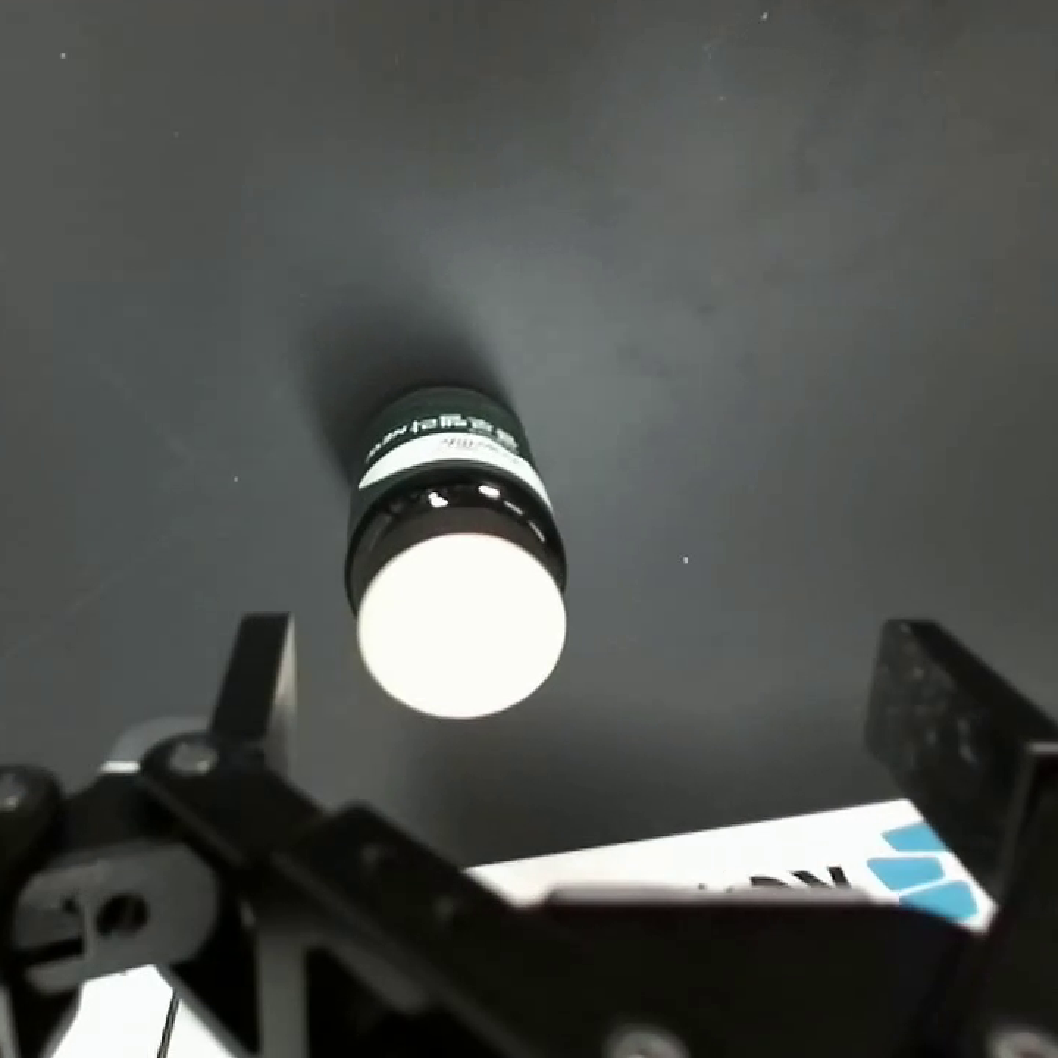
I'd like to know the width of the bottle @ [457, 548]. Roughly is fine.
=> Maybe 59 millimeters.
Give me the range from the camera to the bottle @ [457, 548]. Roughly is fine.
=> I'd estimate 271 millimeters.
